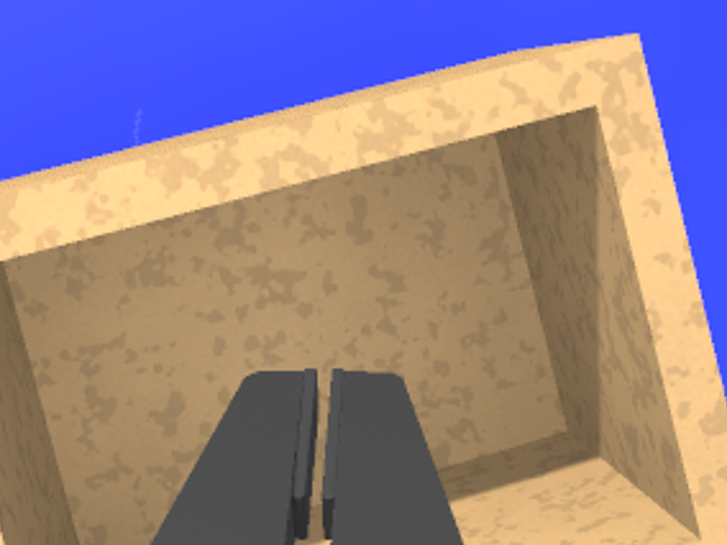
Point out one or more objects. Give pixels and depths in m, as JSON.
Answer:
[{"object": "bin", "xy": [351, 269], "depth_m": 0.261}]

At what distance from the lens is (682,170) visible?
26.9cm

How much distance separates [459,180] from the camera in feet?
0.857

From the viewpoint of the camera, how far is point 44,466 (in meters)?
0.242

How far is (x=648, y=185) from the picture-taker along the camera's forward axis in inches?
7.70

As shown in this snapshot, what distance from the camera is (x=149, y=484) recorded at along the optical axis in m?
0.260

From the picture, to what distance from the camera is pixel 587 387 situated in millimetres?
244
